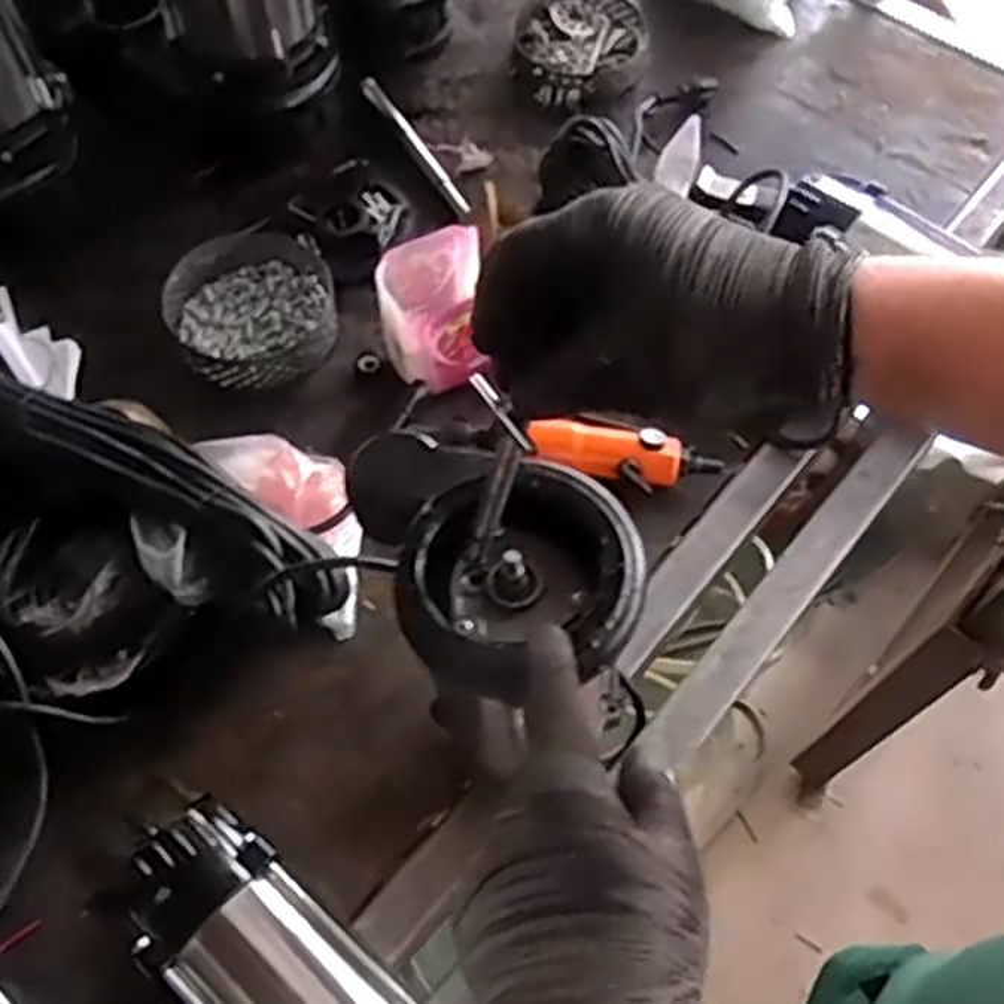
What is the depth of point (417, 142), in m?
0.944
